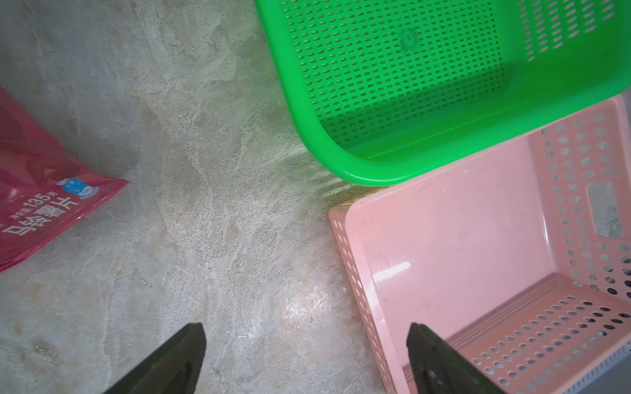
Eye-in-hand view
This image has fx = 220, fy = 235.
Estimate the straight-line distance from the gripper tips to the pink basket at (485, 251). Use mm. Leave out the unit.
311

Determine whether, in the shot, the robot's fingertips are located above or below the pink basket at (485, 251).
below

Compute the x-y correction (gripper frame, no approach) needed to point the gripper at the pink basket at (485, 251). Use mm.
right 238; down 97

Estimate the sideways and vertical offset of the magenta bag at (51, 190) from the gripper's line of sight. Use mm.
left 170; up 30

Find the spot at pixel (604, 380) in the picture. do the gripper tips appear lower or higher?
higher

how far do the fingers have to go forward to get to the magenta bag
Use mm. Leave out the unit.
71

